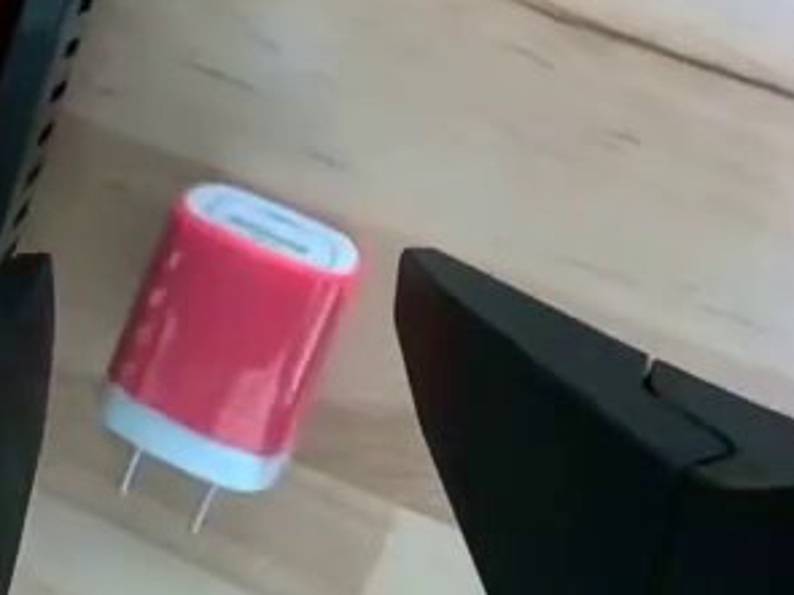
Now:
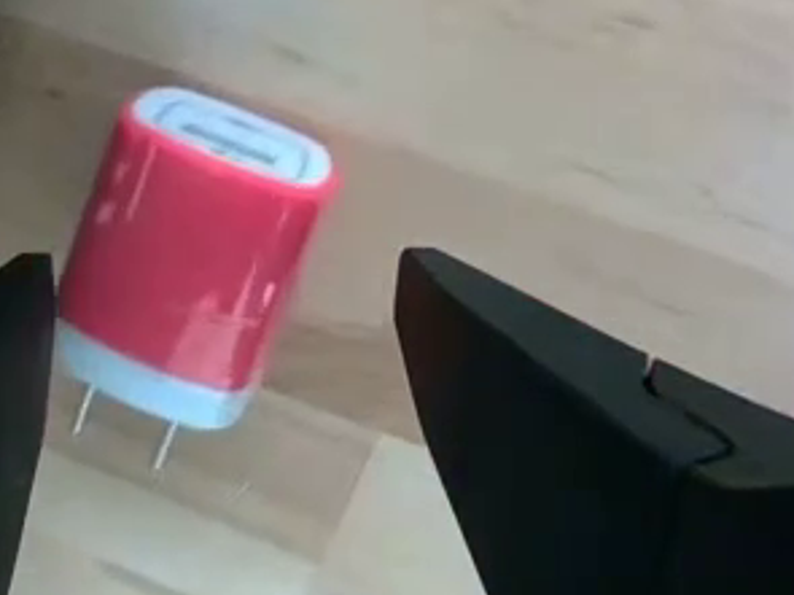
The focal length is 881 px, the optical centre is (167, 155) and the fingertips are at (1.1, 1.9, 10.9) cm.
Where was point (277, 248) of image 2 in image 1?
[309, 327]
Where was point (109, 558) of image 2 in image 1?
out of view
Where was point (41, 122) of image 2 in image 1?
[101, 211]
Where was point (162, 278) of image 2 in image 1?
[206, 352]
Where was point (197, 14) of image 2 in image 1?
[243, 121]
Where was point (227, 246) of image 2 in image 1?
[264, 324]
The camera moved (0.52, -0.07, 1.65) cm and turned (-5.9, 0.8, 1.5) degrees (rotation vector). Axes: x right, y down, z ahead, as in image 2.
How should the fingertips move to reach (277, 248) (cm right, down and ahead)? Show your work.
In image 1: (309, 327)
Lens distortion: small
Corrected for the turn = (309, 327) rotated by (5.9, -0.8, -1.5) degrees = (298, 231)
Disparity in x = 298 − 277 = 21 px
Pixels from centre = 298 − 167 = 131 px
Depth = (focal length × move right − pixels from centre × move ahead) ÷ disparity = (881 × 0.52 − 131 × 1.65) ÷ 21 = (458.12 − 216.15) ÷ 21 = 241.97 ÷ 21 = 11.5 cm
Right of the camera = (x − centre x) × depth ÷ focal length = (277 − 167) × 11.5 ÷ 881 = 1.4 cm
Down from the camera = (y − centre y) × depth ÷ focal length = (248 − 155) × 11.5 ÷ 881 = 1.2 cm
Offset = (right, down, depth) − fingertips = (1.4, 1.2, 11.5) − (1.1, 1.9, 10.9) = (0.3, -0.7, 0.6) cm
Would the fingertips close on that exact spot? maybe
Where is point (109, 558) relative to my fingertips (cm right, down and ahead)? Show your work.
In image 1: out of view, so can't triangulate
Depth by eye ≈ 15.5 cm
Right of the camera = (x − centre x) × depth ÷ focal length = (109 − 167) × 15.5 ÷ 881 = -1.0 cm
Down from the camera = (y − centre y) × depth ÷ focal length = (558 − 155) × 15.5 ÷ 881 = 7.1 cm
Offset = (right, down, depth) − fingertips = (-1.0, 7.1, 15.5) − (1.1, 1.9, 10.9) = (-2.1, 5.2, 4.6) cm
Would the fingertips close on that exact spot? no
